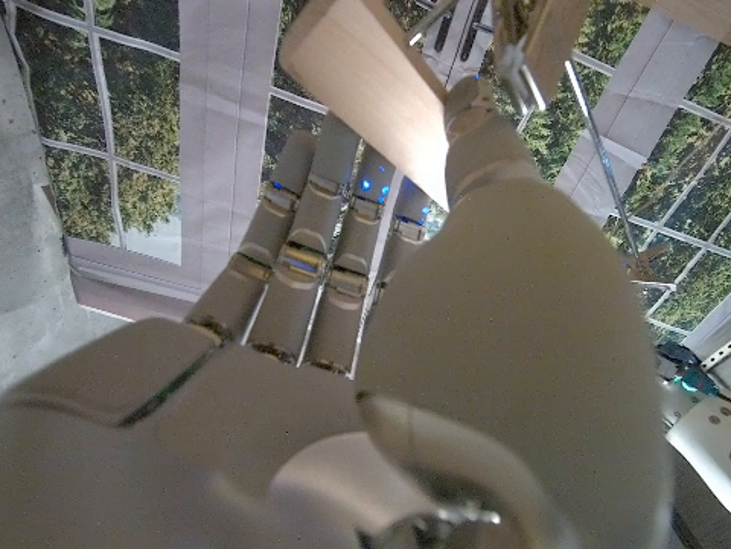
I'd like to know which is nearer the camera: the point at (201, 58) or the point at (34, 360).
The point at (201, 58)
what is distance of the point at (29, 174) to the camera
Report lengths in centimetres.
Approx. 69.8 centimetres
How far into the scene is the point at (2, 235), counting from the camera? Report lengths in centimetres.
Approx. 70.0 centimetres
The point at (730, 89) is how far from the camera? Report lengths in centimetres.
Approx. 61.6 centimetres
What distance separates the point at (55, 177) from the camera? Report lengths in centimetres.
Approx. 69.0 centimetres
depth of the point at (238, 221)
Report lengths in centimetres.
Approx. 73.4 centimetres
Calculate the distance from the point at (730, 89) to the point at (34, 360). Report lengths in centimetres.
Approx. 159.8 centimetres
